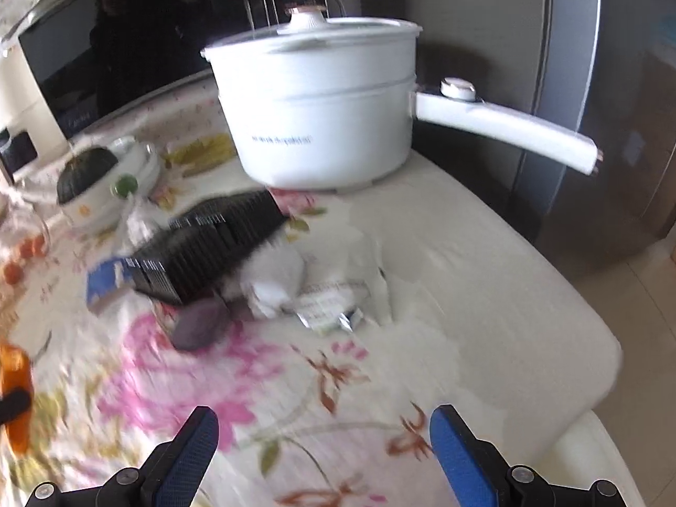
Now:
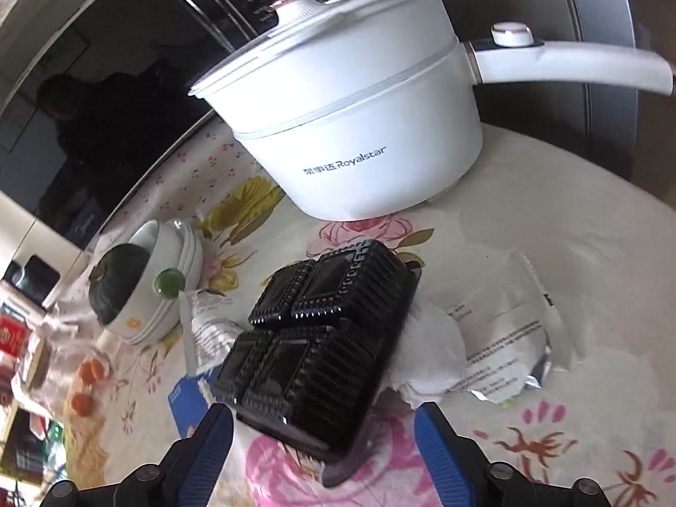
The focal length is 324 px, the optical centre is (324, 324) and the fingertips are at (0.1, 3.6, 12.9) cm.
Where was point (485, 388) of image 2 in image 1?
[307, 314]
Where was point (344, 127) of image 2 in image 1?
[290, 115]
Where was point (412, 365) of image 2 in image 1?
[256, 271]
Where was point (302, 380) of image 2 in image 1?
[180, 245]
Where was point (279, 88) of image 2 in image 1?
[258, 74]
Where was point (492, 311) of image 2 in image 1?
[332, 263]
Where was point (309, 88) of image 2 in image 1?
[277, 81]
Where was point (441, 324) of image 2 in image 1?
[287, 254]
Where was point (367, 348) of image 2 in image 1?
[228, 245]
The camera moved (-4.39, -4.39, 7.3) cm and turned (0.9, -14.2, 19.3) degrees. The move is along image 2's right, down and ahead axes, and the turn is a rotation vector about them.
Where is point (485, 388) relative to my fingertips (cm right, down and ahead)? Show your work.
Same point in image 1: (307, 314)
Lens distortion: too large to triangulate
Estimated depth ≈ 16.2 cm
Right of the camera ≈ 8.9 cm
Down from the camera ≈ 3.5 cm
From the fingertips = (right, down, depth) - fingertips = (8.9, 3.5, 16.2) - (0.1, 3.6, 12.9) = (8.8, -0.1, 3.3) cm
Is that point where the fingertips would close? no
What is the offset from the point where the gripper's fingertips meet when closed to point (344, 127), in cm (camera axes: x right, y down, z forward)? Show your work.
Same point in image 1: (290, 115)
Lens distortion: too large to triangulate
Estimated depth ≈ 18.4 cm
Right of the camera ≈ 1.3 cm
Down from the camera ≈ -12.9 cm
From the fingertips = (right, down, depth) - fingertips = (1.3, -12.9, 18.4) - (0.1, 3.6, 12.9) = (1.2, -16.5, 5.5) cm
Is that point where the fingertips would close? no
